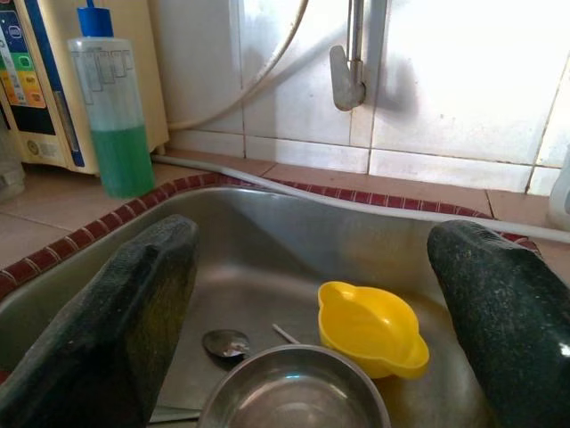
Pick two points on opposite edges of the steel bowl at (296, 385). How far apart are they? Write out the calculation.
Physical size ≈ 14.3 cm
Edge pixels: (216, 385), (374, 385)
Size in the image = 374 - 216 = 158 px
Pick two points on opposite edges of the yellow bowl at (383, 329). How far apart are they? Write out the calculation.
Physical size ≈ 10.3 cm
Edge pixels: (319, 329), (419, 329)
Size in the image = 419 - 319 = 100 px
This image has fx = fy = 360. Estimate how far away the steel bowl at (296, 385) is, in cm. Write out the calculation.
Depth = focal length · physical size / size in the image = 360 · 14.3 / 158 = 32.6 cm
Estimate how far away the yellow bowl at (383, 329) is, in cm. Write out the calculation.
Depth = focal length · physical size / size in the image = 360 · 10.3 / 100 = 37.1 cm
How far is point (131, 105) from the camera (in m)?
0.38
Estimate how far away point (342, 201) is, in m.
0.41
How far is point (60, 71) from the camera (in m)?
0.38
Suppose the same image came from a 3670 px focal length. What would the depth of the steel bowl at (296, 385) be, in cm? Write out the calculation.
Depth = focal length · physical size / size in the image = 3670 · 14.3 / 158 = 332.2 cm
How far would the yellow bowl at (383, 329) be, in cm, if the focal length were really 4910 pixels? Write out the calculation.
Depth = focal length · physical size / size in the image = 4910 · 10.3 / 100 = 505.7 cm
